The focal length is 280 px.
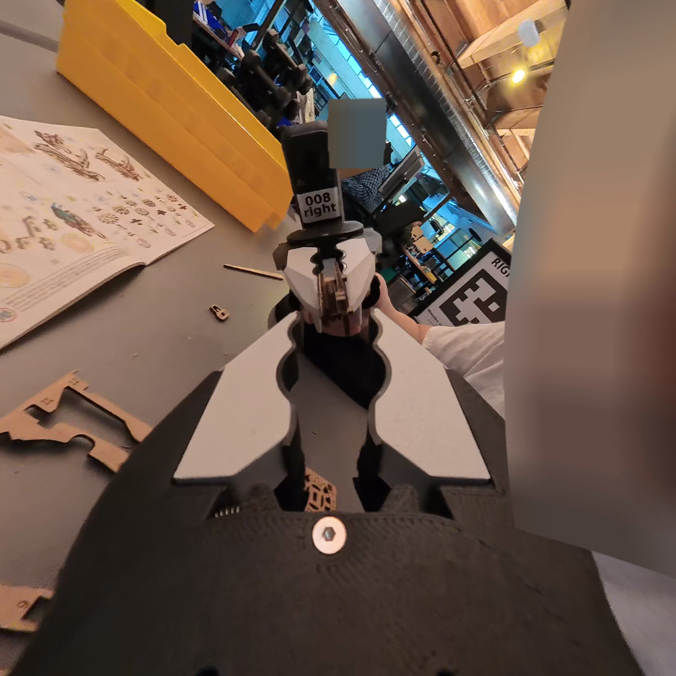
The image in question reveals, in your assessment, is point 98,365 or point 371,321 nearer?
point 371,321

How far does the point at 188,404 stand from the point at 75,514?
86mm

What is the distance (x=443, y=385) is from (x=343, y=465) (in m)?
0.190

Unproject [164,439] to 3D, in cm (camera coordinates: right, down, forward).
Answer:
(-4.4, 2.6, 7.2)

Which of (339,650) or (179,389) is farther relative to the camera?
(179,389)

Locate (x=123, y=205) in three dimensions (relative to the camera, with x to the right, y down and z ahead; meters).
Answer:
(-0.190, -0.117, 0.250)

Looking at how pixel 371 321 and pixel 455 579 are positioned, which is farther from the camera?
pixel 371 321

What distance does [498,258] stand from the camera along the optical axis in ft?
2.410

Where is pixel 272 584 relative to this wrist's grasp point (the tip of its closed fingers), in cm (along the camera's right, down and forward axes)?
(-1.0, 5.3, -10.8)

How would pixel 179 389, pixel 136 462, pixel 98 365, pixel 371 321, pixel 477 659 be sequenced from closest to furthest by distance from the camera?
pixel 477 659, pixel 136 462, pixel 371 321, pixel 98 365, pixel 179 389

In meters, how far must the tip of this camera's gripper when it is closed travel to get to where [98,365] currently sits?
0.134

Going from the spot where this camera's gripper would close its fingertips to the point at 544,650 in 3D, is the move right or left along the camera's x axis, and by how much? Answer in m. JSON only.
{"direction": "right", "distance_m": 0.029}

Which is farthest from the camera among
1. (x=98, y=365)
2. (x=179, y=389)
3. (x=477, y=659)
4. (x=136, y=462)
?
(x=179, y=389)

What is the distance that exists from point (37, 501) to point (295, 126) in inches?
10.82

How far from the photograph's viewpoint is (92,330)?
165 millimetres

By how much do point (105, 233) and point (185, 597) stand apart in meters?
0.260

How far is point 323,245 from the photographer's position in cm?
25.2

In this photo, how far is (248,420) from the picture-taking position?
0.076 metres

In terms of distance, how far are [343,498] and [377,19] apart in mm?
6754

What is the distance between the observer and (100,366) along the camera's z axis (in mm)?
155

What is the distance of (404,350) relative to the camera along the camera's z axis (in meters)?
0.103

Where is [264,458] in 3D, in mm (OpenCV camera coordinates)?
(-18, 29, 67)

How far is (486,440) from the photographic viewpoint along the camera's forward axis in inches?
2.78

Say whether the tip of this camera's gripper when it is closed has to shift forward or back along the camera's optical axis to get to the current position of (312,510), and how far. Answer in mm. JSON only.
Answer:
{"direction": "forward", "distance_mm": 40}

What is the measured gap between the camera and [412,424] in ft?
0.246

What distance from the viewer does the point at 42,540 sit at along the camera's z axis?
0.340ft

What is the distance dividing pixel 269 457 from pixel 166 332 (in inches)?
6.81
